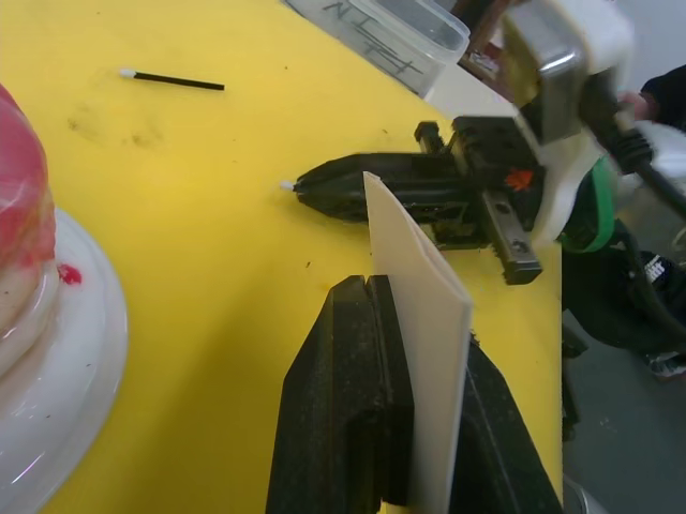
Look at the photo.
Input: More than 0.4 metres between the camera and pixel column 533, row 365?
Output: no
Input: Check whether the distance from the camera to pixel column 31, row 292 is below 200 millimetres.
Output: yes
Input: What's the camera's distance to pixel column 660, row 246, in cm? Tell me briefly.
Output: Looking through the camera, pixel column 660, row 246 is about 23.0 centimetres away.
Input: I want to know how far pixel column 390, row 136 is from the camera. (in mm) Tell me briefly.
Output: From the lens, pixel column 390, row 136 is about 304 millimetres away.
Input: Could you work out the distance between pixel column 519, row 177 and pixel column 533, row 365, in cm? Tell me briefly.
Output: From pixel column 519, row 177 to pixel column 533, row 365 it is 10.1 centimetres.
